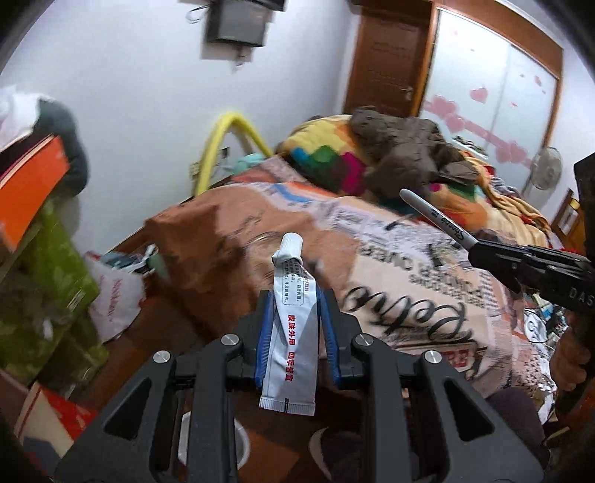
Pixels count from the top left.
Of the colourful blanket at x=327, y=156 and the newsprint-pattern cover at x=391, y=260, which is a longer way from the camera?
the colourful blanket
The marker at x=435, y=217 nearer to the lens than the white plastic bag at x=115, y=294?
yes
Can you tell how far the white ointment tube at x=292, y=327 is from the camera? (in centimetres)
10.6 cm
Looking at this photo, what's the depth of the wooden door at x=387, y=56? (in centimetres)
196.3 cm
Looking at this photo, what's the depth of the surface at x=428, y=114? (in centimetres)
171.5 cm
